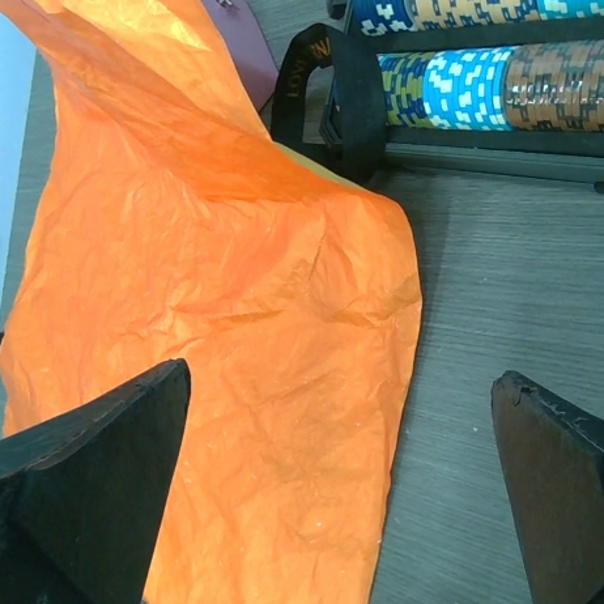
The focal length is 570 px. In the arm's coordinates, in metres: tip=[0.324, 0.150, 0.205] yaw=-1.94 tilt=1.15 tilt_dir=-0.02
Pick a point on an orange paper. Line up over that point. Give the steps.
Orange paper: pixel (216, 258)
Spot straight below the gripper: (556, 390)
Offset right in the image ≈ -0.265 m
Offset up in the image ≈ 0.108 m
Image right, in the arm's axes = (cos(yaw), sin(yaw)) = (cos(-1.94), sin(-1.94)) = (-0.361, -0.933)
Image up, in the arm's axes = (-sin(yaw), cos(yaw)) = (0.933, -0.361)
Move = offset right * image right + offset up * image up = -0.265 * (-0.361, -0.933) + 0.108 * (0.933, -0.361) = (0.196, 0.208) m
Target = tip + move = (0.324, 0.150) + (0.196, 0.208) = (0.520, 0.358) m
Length of the move = sqrt(0.196^2 + 0.208^2) = 0.286 m
Already lined up (within 0.02 m)? 0.286 >= 0.02, so no
